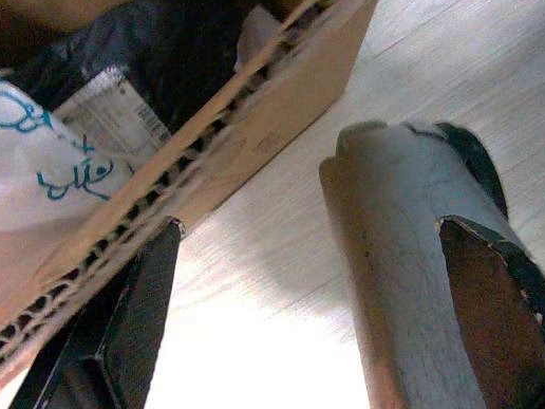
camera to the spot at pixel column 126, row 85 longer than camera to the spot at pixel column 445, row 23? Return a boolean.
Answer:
False
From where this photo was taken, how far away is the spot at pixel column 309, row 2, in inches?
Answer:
About 3.0 inches from the camera.
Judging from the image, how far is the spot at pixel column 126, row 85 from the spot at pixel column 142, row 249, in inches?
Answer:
About 11.0 inches, straight-line.
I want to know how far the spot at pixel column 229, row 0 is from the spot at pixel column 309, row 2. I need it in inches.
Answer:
My estimate is 12.6 inches.
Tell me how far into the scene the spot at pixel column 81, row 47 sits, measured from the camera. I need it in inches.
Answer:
I'd say 12.8 inches.
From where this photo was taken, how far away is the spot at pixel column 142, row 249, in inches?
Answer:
Looks like 3.2 inches.
